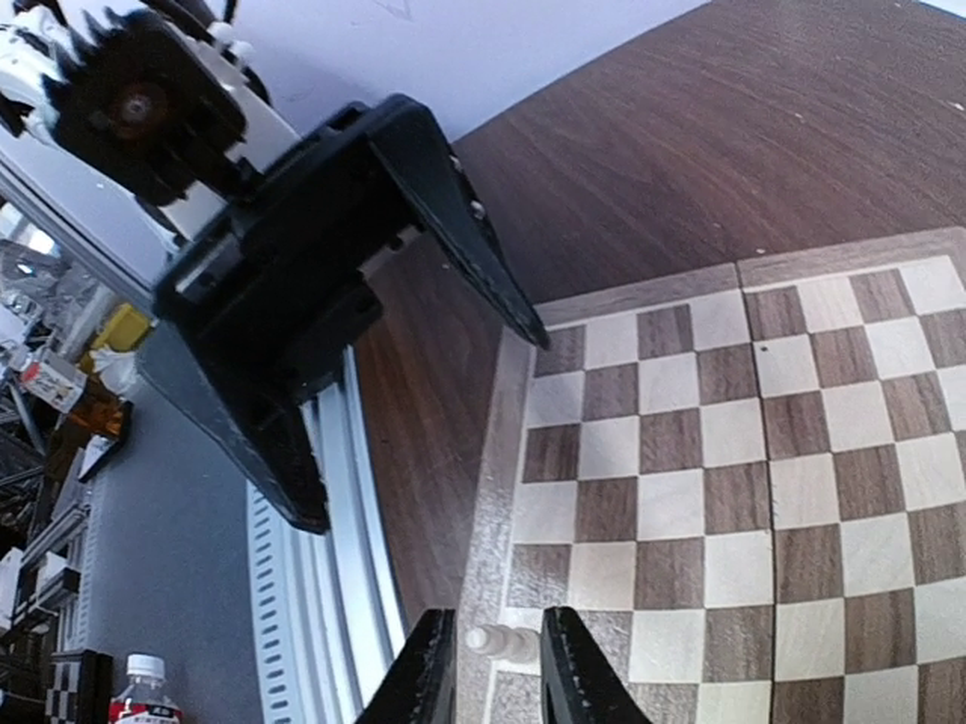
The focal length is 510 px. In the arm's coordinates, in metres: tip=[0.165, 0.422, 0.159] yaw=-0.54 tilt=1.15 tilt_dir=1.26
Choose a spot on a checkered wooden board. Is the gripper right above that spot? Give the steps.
Checkered wooden board: pixel (740, 493)
Spot straight below the gripper: (638, 661)
Gap right in the picture ≈ 0.053 m
Gap up in the picture ≈ 0.061 m
Picture right, in the arm's axes = (cos(yaw), sin(yaw)) = (cos(-0.54), sin(-0.54)) = (0.858, -0.514)
Picture up, in the arm's axes = (-sin(yaw), cos(yaw)) = (0.514, 0.858)
Move = gap right × picture right + gap up × picture up = 0.053 × (0.858, -0.514) + 0.061 × (0.514, 0.858) = (0.077, 0.025) m
New position = tip + move = (0.165, 0.422) + (0.077, 0.025) = (0.242, 0.447) m
Length of the move = √(0.077² + 0.025²) = 0.081 m
Lined up (within 0.02 m)? 0.081 ≥ 0.02, so no
